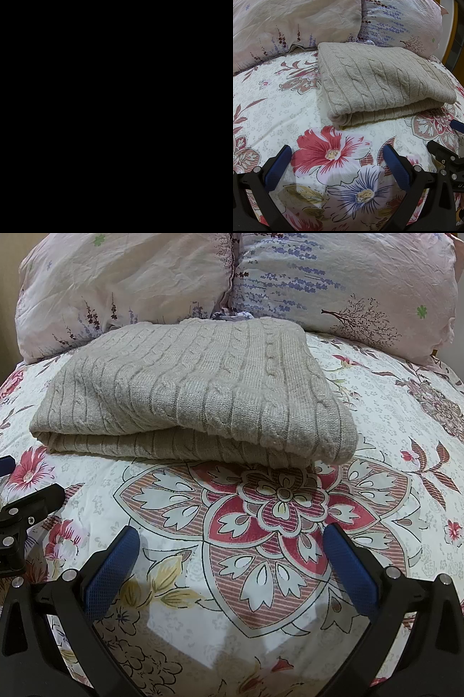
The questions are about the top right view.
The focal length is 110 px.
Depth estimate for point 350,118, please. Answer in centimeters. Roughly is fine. About 12 centimeters.
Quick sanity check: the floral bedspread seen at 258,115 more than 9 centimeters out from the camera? yes
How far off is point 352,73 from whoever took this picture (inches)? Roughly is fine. Roughly 4 inches from the viewpoint.
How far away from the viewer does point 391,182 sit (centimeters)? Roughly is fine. Around 9 centimeters.
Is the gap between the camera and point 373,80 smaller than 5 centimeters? no
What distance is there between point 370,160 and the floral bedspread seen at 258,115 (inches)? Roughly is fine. Roughly 7 inches in a straight line.
